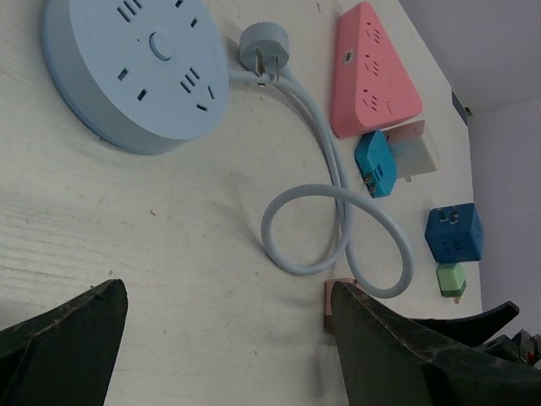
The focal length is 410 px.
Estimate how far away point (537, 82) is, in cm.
78.7
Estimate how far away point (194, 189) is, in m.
0.259
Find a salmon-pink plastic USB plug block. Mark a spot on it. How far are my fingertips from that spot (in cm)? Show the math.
Where the fingertips would meet: at (227, 290), depth ~ 14.9 cm
Salmon-pink plastic USB plug block: at (376, 95), depth ~ 40.2 cm
Forward = object depth - fingertip depth = 40.2 - 14.9 = 25.3 cm
Right of the fingertips ~ 13.8 cm
Down from the fingertips ~ -16.4 cm
Total distance = sqrt(forward**2 + right**2 + down**2) = sqrt(25.3**2 + 13.8**2 + (-16.4)**2) = 33.2 cm
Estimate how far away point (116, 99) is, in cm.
19.1
